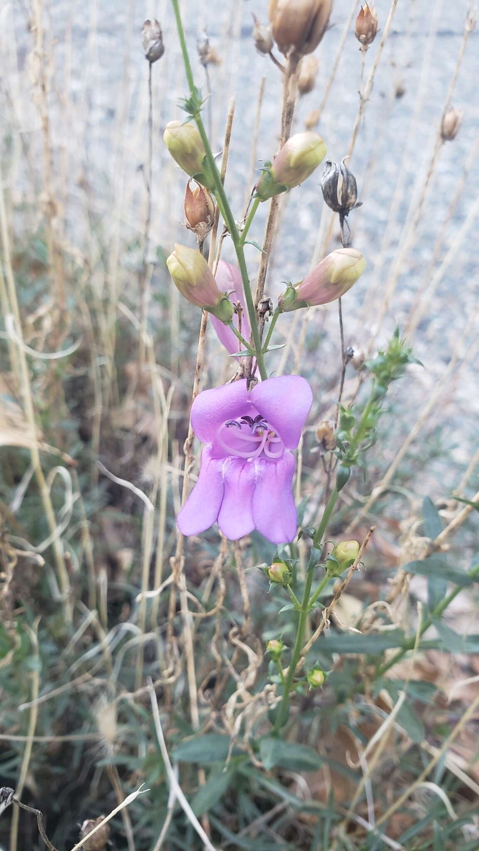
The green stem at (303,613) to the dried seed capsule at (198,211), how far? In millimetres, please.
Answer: about 86 millimeters
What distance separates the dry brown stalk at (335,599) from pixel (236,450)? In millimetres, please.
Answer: about 38 millimeters
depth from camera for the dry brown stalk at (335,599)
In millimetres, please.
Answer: about 177 millimeters
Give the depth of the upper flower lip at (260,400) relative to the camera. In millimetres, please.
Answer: about 170 millimeters
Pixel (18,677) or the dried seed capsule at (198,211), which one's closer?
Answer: the dried seed capsule at (198,211)
